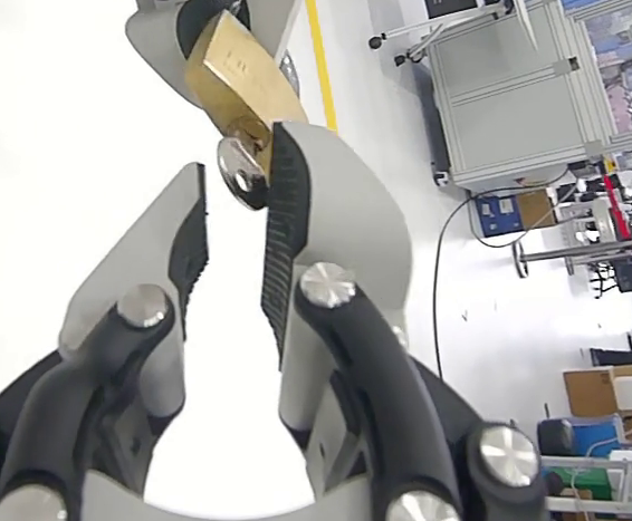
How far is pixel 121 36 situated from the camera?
352 millimetres

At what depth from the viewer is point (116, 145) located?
1.111ft

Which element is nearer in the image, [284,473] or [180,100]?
[180,100]

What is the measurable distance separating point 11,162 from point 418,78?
3.227m

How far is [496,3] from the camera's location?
2.572m

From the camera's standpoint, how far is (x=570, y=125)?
2.833 metres

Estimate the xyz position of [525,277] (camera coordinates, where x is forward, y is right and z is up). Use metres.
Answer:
(4.459, 1.554, -0.098)

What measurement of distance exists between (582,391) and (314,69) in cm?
393.6

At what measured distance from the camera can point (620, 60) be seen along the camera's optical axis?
284.0 cm

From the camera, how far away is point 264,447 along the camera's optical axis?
1.408 ft

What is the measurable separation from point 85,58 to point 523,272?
443.5 centimetres

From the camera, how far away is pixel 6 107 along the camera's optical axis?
0.271m

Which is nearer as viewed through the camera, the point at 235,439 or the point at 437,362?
the point at 235,439

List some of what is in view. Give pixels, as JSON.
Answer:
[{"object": "key", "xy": [242, 175]}, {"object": "lock", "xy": [239, 73]}]

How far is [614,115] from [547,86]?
347 mm

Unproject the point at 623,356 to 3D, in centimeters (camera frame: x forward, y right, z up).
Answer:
(610.2, 301.9, -91.5)

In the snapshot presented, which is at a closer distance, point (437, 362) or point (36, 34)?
point (36, 34)

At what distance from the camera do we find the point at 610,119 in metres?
2.750
